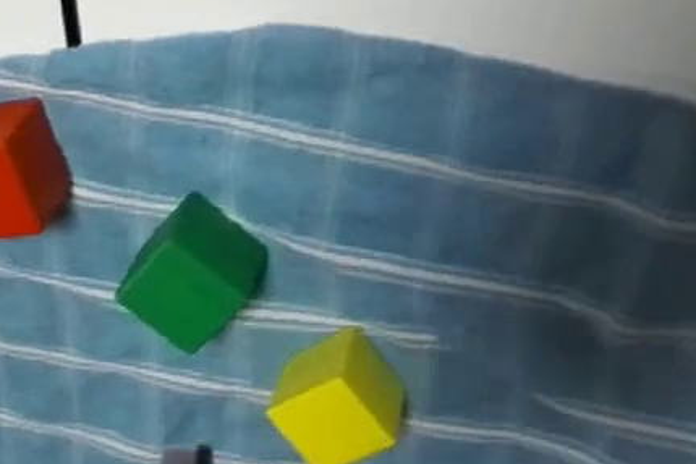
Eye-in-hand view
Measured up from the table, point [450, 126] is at 0.0 centimetres.
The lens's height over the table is 48.2 centimetres.
